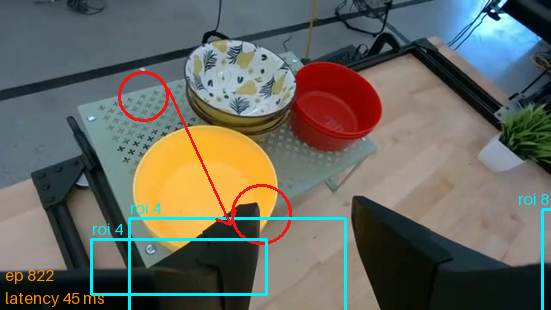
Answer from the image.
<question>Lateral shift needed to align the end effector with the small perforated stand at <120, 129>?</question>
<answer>19.1 cm left</answer>
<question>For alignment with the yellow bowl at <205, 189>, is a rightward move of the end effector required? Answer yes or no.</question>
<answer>no</answer>
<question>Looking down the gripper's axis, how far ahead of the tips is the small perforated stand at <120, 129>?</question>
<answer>21.3 cm</answer>
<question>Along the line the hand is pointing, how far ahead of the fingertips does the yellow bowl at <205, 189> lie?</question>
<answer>13.3 cm</answer>
